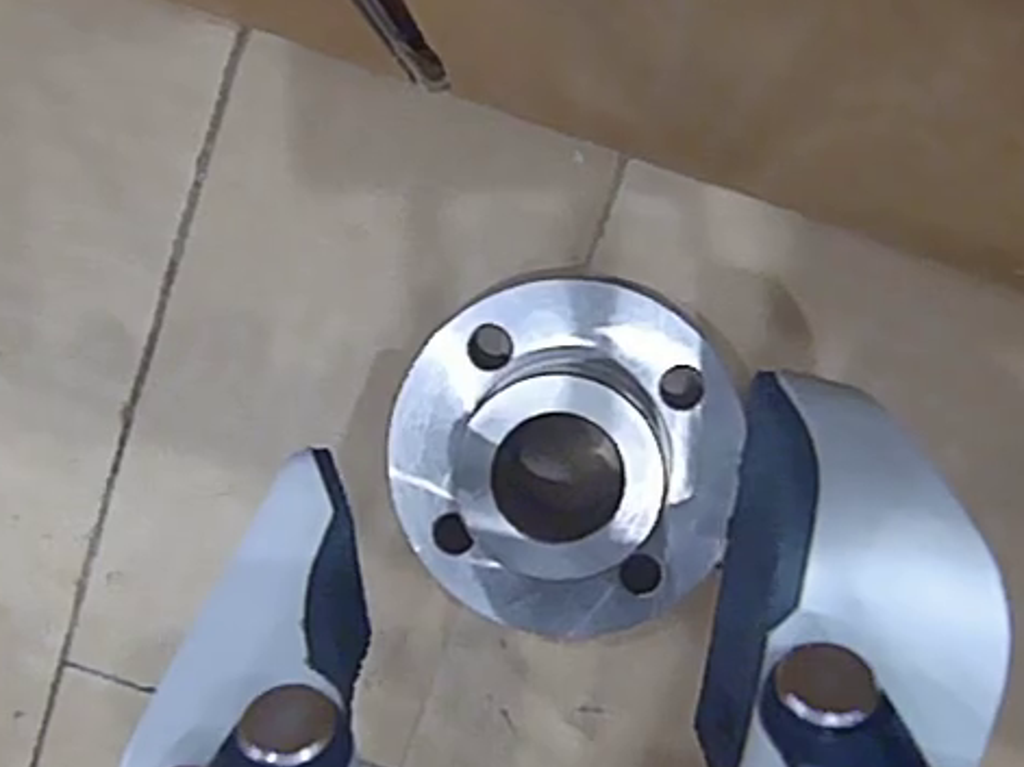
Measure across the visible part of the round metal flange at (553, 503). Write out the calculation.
Actual span ~ 5.6 cm
Endpoints: (528, 630), (599, 276)
Span in the image = sqrt((599 - 528)**2 + (630 - 276)**2) = 361 px
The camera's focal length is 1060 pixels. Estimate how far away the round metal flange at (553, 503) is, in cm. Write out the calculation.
Distance = focal length * actual span / span in the image = 1060 * 5.6 / 361 = 16.4 cm
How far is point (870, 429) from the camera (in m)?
0.109
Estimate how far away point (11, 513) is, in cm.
17.8
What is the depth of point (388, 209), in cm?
16.8
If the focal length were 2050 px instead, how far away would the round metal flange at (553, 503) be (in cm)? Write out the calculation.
Distance = focal length * actual span / span in the image = 2050 * 5.6 / 361 = 31.8 cm
